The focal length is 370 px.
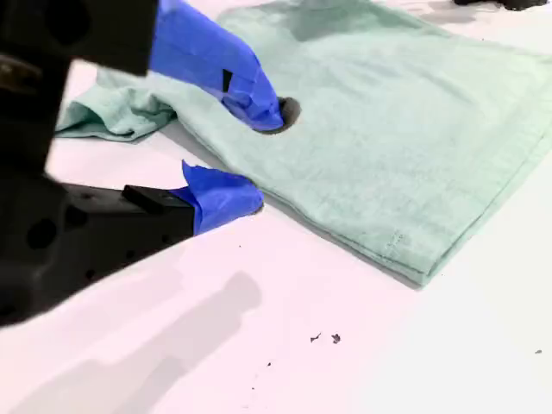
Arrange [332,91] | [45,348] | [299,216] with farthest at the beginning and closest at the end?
[332,91] → [299,216] → [45,348]

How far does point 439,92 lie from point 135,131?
0.192 meters

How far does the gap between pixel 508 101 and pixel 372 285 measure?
0.172 m

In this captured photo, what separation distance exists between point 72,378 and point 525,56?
0.333m

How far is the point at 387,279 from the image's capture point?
0.141 meters

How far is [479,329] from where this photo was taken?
0.125 metres

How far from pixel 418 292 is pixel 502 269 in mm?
36

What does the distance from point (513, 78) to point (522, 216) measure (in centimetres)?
13.9

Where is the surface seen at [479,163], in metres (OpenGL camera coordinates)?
(0.093, 0.020, -0.189)

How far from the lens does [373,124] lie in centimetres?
21.7

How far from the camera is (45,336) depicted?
0.416 ft

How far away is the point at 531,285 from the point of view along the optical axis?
13.8 cm

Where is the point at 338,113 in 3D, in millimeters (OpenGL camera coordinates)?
(27, 58, -229)

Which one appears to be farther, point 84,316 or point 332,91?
point 332,91

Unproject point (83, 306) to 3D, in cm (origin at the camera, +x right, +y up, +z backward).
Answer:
(-7.6, -4.2, -13.5)

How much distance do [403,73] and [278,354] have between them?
0.224 m

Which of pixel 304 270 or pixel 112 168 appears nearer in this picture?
pixel 304 270

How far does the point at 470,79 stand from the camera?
253mm

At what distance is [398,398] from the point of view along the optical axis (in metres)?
0.109

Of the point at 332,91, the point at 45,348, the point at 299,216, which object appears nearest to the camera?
the point at 45,348

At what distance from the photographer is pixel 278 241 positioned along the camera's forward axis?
0.157 metres

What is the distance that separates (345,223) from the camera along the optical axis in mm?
156

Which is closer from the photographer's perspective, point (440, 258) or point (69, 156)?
point (440, 258)
